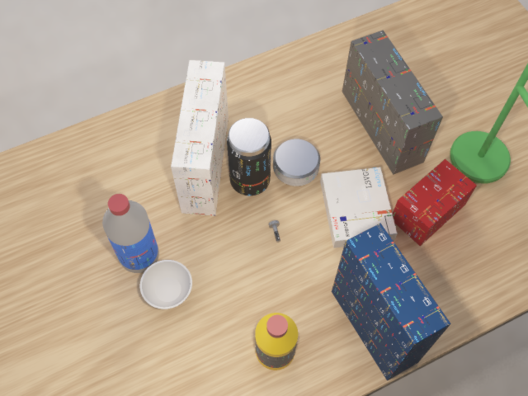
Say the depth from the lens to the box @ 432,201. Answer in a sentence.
From where the picture was taken, the box @ 432,201 is about 110.2 cm away.
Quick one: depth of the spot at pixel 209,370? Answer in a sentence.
The camera is separated from the spot at pixel 209,370 by 104.1 cm.
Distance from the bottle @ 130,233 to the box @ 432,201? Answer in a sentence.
The distance from the box @ 432,201 to the bottle @ 130,233 is 49.5 cm.
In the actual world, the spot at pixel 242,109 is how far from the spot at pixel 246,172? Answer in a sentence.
As the crow flies, the spot at pixel 242,109 to the spot at pixel 246,172 is 21.2 cm.
